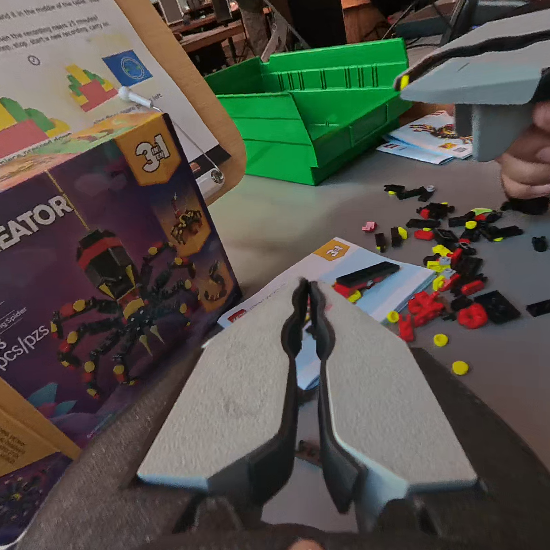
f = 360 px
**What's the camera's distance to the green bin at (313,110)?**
Somewhere near 61.9 cm.

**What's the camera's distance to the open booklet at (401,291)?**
Somewhere near 24.9 cm.

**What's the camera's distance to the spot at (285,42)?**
Somewhere near 290.5 cm.

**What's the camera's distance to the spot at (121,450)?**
Somewhere near 6.9 cm.

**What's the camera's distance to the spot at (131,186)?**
Somewhere near 20.9 cm.

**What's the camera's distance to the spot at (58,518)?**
Somewhere near 5.8 cm.

